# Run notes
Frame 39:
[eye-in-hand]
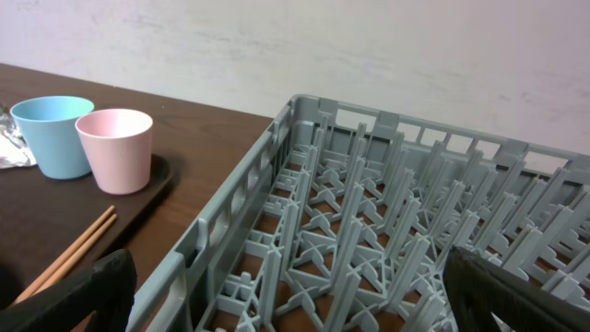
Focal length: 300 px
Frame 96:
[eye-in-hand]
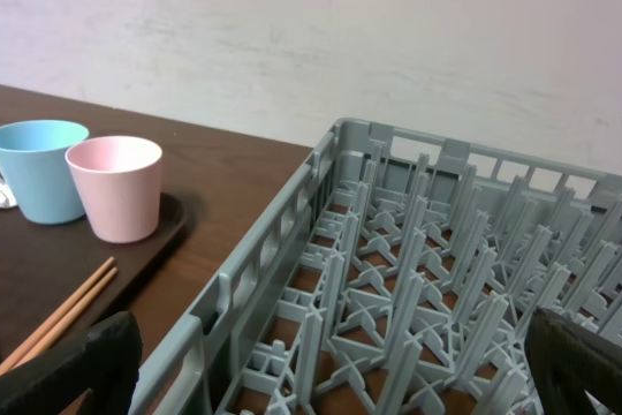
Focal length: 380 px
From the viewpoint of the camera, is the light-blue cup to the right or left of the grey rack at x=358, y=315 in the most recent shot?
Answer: Left.
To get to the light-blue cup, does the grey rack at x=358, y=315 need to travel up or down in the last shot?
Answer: Up.
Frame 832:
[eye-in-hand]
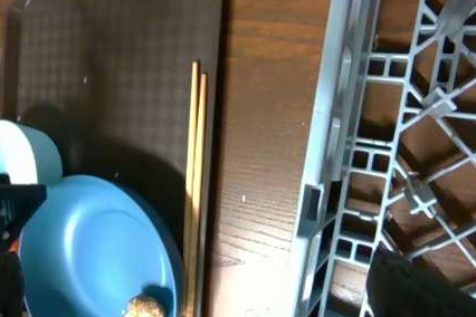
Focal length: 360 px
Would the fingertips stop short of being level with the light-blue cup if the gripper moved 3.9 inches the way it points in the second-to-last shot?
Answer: Yes.
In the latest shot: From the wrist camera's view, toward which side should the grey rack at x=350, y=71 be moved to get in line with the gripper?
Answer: Left.
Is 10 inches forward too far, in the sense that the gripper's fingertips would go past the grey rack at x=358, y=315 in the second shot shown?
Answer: Yes.
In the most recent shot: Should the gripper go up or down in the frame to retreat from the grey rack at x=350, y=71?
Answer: Down.
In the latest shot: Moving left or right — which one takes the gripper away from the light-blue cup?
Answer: Right.
